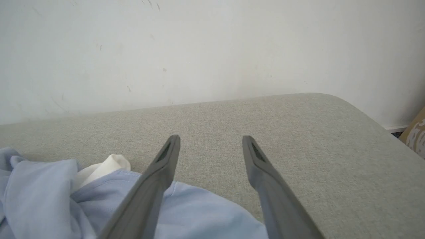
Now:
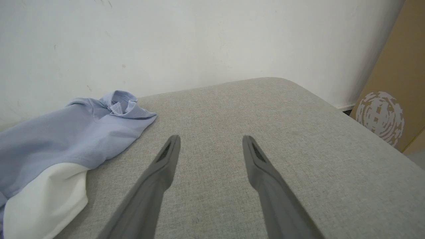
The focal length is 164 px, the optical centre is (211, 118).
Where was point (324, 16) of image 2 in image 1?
[388, 28]
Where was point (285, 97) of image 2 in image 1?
[344, 125]
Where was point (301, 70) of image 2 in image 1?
[352, 86]
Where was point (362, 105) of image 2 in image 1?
[417, 130]
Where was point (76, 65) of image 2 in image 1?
[119, 67]
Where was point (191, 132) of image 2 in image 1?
[242, 162]
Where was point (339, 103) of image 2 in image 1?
[388, 123]
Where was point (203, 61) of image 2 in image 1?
[245, 69]
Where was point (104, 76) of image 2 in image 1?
[144, 79]
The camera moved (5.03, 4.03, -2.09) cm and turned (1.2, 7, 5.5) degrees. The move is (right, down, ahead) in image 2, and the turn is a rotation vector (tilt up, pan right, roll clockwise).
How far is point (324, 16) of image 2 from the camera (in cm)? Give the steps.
In image 1: (388, 28)
Lens distortion: too large to triangulate
Estimated depth ~ 50.0 cm
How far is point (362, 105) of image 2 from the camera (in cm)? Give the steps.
In image 1: (417, 130)
Lens distortion: too large to triangulate
Estimated depth ~ 66.1 cm
